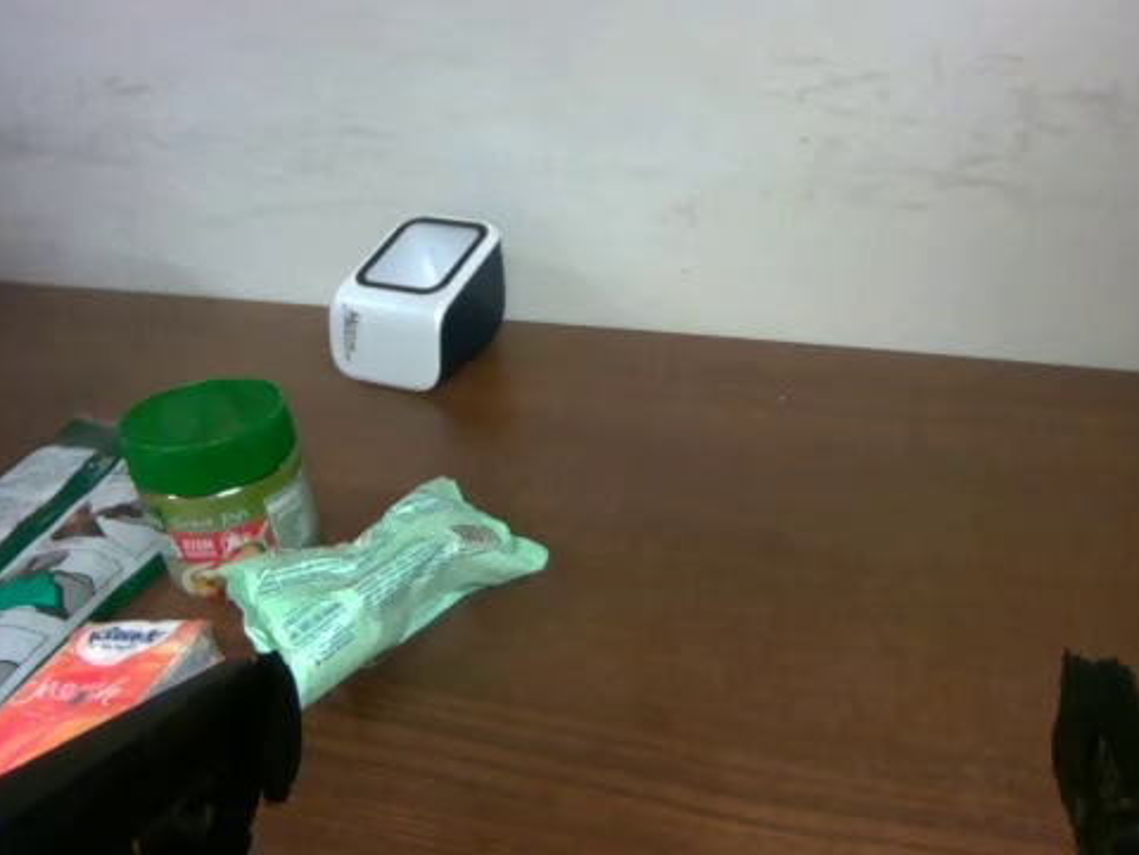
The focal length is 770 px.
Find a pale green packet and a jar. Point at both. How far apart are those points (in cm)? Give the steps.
Pale green packet: at (333, 602), depth: about 29.5 cm
Jar: at (205, 435), depth: about 31.5 cm
Offset in the image plane: about 8.8 cm
Depth offset = 31.5 - 29.5 = 2.0 cm
Straight-line distance = sqrt(offset in the image plane^2 + depth offset^2) = sqrt(8.8^2 + 2.0^2) = 9.0 cm
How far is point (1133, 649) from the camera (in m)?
0.335
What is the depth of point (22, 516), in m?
0.383
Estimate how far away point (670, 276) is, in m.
0.619
